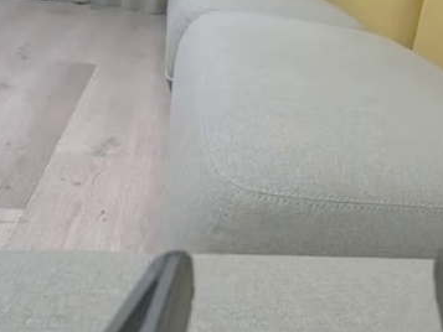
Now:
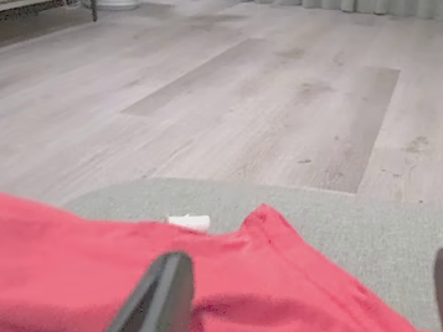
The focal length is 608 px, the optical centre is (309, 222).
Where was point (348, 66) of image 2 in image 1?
[33, 60]
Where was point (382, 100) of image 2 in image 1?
[70, 99]
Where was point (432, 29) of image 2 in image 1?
[136, 20]
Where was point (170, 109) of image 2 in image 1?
out of view
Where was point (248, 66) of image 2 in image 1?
out of view
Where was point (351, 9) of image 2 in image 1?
out of view
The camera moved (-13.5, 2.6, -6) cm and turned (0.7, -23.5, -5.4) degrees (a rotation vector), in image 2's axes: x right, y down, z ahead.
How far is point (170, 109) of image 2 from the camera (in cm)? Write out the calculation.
Match in image 1: out of view, so can't triangulate
Depth by eye ~ 172.8 cm
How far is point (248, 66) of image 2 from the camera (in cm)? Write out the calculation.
Match in image 1: out of view, so can't triangulate
Depth by eye ~ 222.8 cm
